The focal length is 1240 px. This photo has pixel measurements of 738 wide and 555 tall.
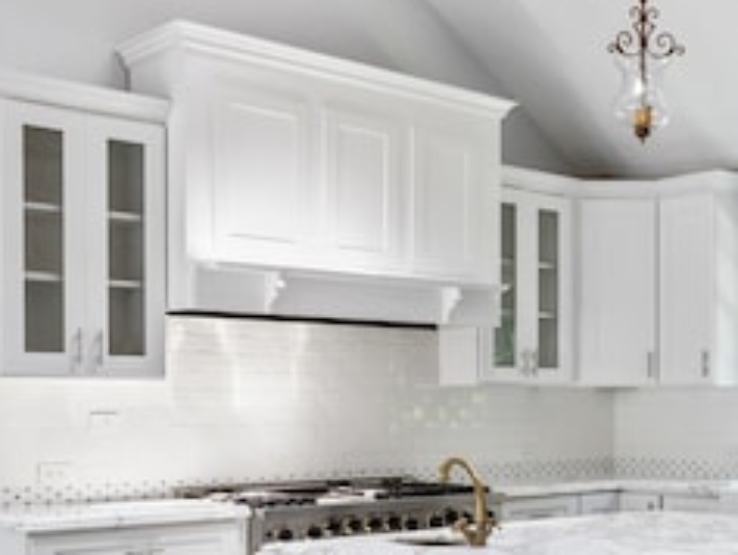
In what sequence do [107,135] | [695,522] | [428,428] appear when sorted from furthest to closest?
[428,428] > [107,135] > [695,522]

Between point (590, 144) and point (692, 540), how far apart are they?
13.2 feet

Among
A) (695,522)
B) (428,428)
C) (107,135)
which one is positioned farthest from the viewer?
(428,428)

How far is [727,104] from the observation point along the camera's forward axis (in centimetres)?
619

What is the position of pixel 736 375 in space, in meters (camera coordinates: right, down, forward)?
(1.94, 0.51, 6.38)

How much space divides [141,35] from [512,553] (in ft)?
10.4

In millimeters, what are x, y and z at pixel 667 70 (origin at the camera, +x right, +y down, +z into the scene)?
(1492, -1040, 6182)

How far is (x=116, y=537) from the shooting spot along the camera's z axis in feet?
15.6

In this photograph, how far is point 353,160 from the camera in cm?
563

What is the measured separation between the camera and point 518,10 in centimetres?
637

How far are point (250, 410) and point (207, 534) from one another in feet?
3.02

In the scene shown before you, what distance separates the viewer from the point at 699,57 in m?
6.04

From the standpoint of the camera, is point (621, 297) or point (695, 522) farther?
point (621, 297)

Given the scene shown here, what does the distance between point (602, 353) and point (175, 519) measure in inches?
107

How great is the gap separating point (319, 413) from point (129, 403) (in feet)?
3.06

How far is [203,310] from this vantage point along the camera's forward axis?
206 inches

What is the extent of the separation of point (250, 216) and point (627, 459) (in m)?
3.02

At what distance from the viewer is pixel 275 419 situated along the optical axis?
19.2ft

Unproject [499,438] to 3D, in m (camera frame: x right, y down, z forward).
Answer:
(0.71, 0.87, 6.70)

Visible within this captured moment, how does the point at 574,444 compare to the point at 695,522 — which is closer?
the point at 695,522

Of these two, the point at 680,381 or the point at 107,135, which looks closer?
the point at 107,135

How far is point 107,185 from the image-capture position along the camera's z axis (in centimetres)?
518

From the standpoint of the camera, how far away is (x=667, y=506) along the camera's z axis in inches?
242
